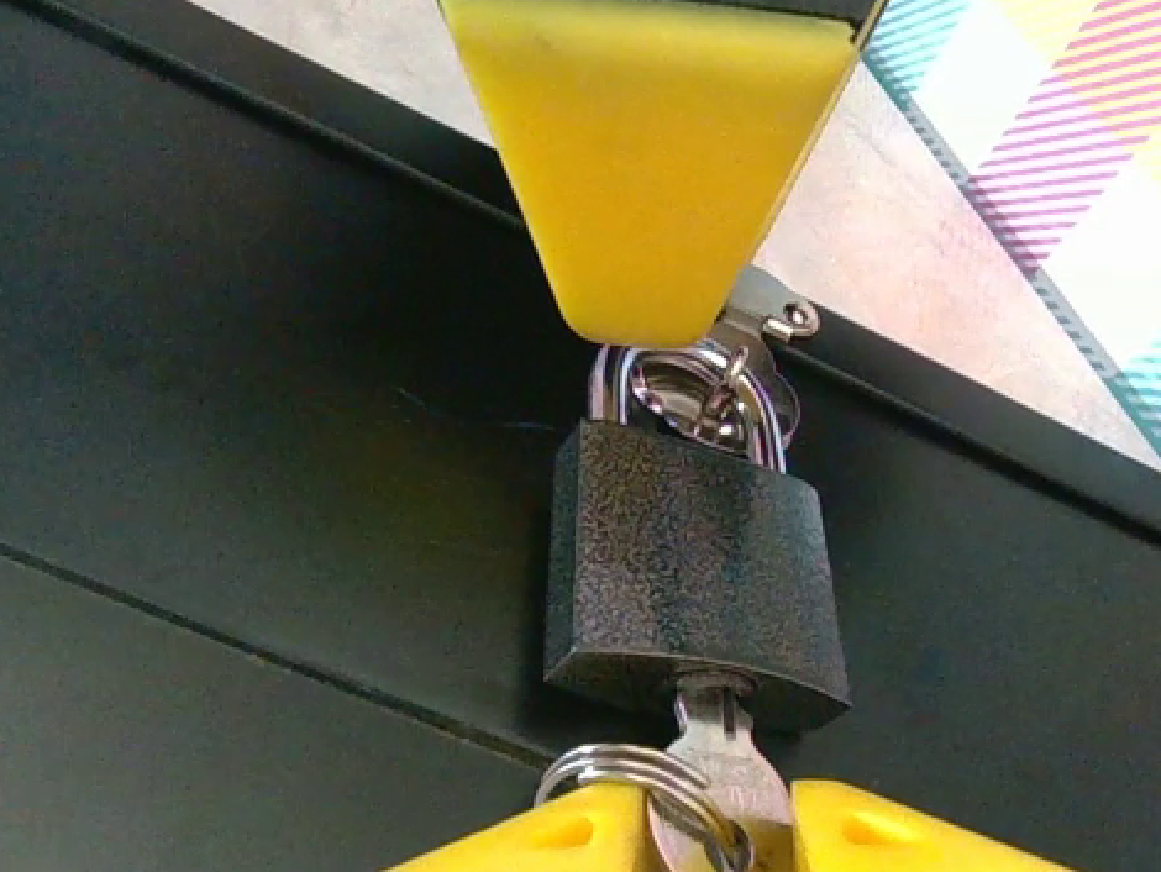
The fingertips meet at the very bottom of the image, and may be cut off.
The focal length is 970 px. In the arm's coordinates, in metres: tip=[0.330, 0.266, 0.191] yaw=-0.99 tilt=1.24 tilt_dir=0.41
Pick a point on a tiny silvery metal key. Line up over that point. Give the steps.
Tiny silvery metal key: pixel (717, 813)
Where the gripper would land: (720, 836)
Gap right in the picture ≈ -0.002 m
Gap up in the picture ≈ 0.000 m
Picture right, in the arm's axes = (cos(yaw), sin(yaw)) = (cos(-0.99), sin(-0.99)) = (0.549, -0.836)
Picture up, in the arm's axes = (-sin(yaw), cos(yaw)) = (0.836, 0.549)
Move = gap right × picture right + gap up × picture up = -0.002 × (0.549, -0.836) + 0.000 × (0.836, 0.549) = (-0.001, 0.002) m
Target = tip + move = (0.330, 0.266) + (-0.001, 0.002) = (0.329, 0.268) m
Length of the move = √((-0.001)² + 0.002²) = 0.002 m
Lined up before the move (within 0.02 m)? 0.002 < 0.02, so yes
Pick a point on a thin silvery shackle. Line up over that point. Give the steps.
Thin silvery shackle: pixel (774, 440)
Where the gripper would land: (720, 836)
Gap right in the picture ≈ 0.005 m
Gap up in the picture ≈ 0.050 m
Picture right, in the arm's axes = (cos(yaw), sin(yaw)) = (cos(-0.99), sin(-0.99)) = (0.549, -0.836)
Picture up, in the arm's axes = (-sin(yaw), cos(yaw)) = (0.836, 0.549)
Move = gap right × picture right + gap up × picture up = 0.005 × (0.549, -0.836) + 0.050 × (0.836, 0.549) = (0.045, 0.023) m
Target = tip + move = (0.330, 0.266) + (0.045, 0.023) = (0.375, 0.289) m
Length of the move = √(0.045² + 0.023²) = 0.051 m
Lined up before the move (within 0.02 m)? 0.051 ≥ 0.02, so no
